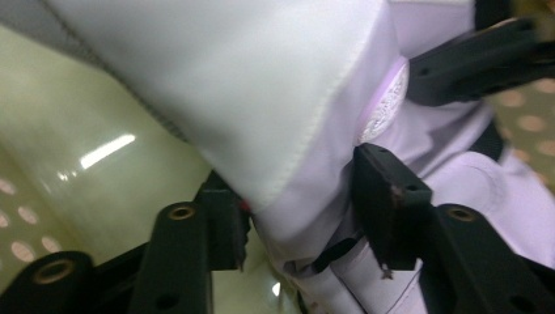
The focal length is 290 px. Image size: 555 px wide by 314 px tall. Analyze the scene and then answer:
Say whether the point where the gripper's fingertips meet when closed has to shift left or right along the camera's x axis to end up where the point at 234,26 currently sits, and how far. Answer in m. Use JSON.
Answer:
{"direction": "left", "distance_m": 0.019}

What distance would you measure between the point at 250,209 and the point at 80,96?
0.390 ft

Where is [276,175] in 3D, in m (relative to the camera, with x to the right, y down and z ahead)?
(0.000, 0.005, 0.075)

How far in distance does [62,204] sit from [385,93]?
5.71 inches

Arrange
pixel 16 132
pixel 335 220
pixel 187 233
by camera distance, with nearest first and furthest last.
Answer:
pixel 187 233 < pixel 335 220 < pixel 16 132

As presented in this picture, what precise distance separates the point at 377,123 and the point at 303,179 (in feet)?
0.104

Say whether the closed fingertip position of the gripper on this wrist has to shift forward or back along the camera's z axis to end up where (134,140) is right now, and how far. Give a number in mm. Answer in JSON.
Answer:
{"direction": "forward", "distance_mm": 30}

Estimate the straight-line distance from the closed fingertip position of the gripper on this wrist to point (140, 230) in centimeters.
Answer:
8.3

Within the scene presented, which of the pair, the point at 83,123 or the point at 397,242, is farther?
the point at 83,123

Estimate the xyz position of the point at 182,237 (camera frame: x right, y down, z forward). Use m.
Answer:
(-0.020, 0.017, 0.059)

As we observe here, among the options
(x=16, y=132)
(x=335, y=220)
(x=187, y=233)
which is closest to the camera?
(x=187, y=233)

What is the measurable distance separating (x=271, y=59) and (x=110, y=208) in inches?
4.50

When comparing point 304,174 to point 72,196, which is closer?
point 304,174

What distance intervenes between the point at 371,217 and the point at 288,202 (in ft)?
0.074

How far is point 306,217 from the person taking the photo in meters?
0.081

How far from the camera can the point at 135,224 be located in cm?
13.6

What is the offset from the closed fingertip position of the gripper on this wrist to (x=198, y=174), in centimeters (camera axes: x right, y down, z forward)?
(-5.1, 0.2, 3.4)

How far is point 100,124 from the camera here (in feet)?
0.462

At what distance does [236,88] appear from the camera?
2.65 inches

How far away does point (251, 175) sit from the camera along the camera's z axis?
7.6 cm

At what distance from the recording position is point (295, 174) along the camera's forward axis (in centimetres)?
7.6

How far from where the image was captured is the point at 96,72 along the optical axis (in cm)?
14.5

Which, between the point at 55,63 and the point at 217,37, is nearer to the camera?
the point at 217,37

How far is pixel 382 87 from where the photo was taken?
0.087 meters

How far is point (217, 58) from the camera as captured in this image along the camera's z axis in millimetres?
64

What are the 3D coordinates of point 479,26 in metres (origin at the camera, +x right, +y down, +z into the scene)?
(0.078, -0.050, 0.108)
